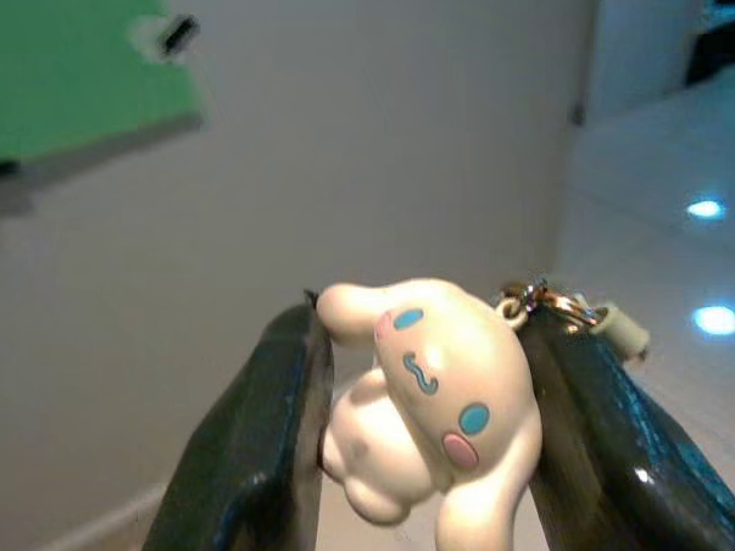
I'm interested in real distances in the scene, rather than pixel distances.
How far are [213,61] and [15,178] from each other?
23.6cm

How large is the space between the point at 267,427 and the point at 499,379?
33mm

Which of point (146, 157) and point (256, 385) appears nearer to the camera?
point (256, 385)

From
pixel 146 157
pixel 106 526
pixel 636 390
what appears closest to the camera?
pixel 636 390

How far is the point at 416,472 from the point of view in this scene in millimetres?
80

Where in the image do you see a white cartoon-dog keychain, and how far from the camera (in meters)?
(427, 396), 0.072 meters

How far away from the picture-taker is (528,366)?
3.02 inches

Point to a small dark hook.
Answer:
(174,33)

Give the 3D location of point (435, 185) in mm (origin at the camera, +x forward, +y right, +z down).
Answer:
(808, 111, -146)

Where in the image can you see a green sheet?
(67, 61)

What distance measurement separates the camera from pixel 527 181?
2.953ft

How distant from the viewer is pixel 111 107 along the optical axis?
0.51 meters

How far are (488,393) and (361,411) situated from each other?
0.02 m

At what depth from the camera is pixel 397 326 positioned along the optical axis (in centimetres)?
8.0

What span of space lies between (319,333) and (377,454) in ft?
0.07

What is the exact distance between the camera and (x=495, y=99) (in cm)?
79.7

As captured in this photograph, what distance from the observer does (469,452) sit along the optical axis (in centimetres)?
7.2

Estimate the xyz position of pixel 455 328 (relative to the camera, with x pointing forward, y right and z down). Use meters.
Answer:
(0.077, 0.014, 0.008)

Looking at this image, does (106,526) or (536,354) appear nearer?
(536,354)

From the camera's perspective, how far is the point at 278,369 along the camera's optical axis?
0.07 m
